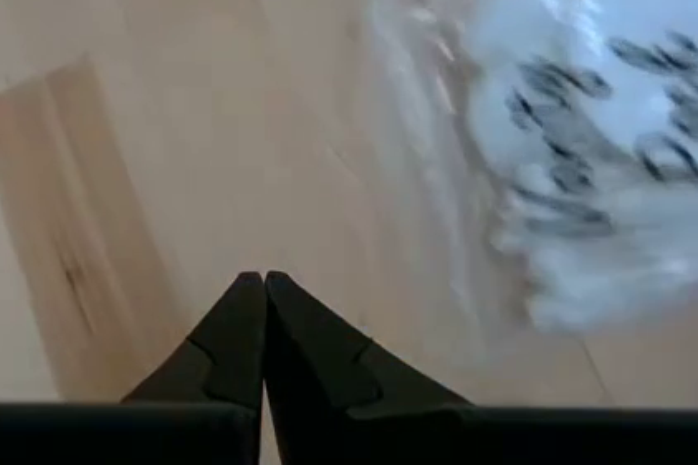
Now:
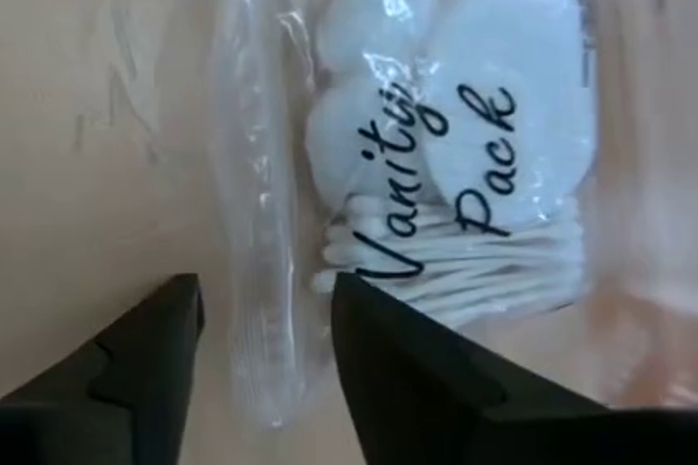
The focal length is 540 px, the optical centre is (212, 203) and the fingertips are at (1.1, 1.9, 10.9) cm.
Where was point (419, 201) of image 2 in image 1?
[592, 158]
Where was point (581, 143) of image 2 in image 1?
out of view
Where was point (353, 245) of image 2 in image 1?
[526, 207]
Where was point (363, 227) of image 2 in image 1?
[533, 190]
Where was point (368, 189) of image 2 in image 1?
[532, 157]
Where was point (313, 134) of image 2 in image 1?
[473, 117]
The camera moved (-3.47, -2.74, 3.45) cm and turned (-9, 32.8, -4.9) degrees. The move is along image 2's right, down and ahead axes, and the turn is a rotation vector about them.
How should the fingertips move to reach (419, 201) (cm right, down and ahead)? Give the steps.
In image 1: (592, 158)
Lens distortion: small
Without the rotation = (592, 158) rotated by (9, -32.8, 4.9) degrees = (242, 101)
Shift in x = 242 - 419 = -177 px
Pixels from centre = 242 - 212 = 30 px
Depth = (focal length × move right - pixels from centre × move ahead) / shift = (540 × (-3.47) - 30 × 3.45) / (-177) = (-1873.8 - 103.5) / (-177) = -1977.3 / (-177) = 11.2 cm
Right of the camera = (x - centre x) × depth / focal length = (419 - 212) × 11.2 / 540 = 4.3 cm
Down from the camera = (y - centre y) × depth / focal length = (201 - 203) × 11.2 / 540 = 0.0 cm
Offset = (right, down, depth) - fingertips = (4.3, 0.0, 11.2) - (1.1, 1.9, 10.9) = (3.2, -1.9, 0.3) cm
If I closed now, would that point be between the fingertips? maybe
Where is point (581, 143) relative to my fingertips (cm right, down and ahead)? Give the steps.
In image 1: out of view, so can't triangulate
Depth ≈ 11.9 cm
Right of the camera = (x - centre x) × depth / focal length = (581 - 212) × 11.9 / 540 = 8.1 cm
Down from the camera = (y - centre y) × depth / focal length = (143 - 203) × 11.9 / 540 = -1.3 cm
Offset = (right, down, depth) - fingertips = (8.1, -1.3, 11.9) - (1.1, 1.9, 10.9) = (7.0, -3.2, 1.0) cm
If I closed now, would that point be between the fingertips? no
